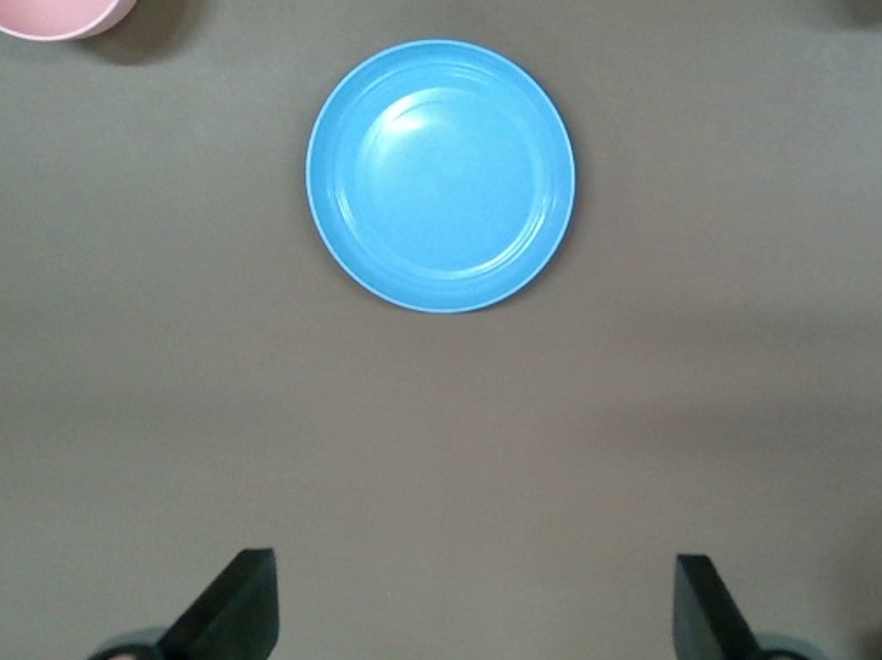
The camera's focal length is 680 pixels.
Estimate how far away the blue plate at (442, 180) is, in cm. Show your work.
Real size ≈ 20.0 cm
Edge pixels: (440, 41), (440, 311)
Size in the image = 311 − 41 = 270 px
Depth = focal length × real size / size in the image = 680 × 20.0 / 270 = 50.4 cm
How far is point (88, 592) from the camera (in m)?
0.602
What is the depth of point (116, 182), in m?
0.522
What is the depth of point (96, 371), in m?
0.556
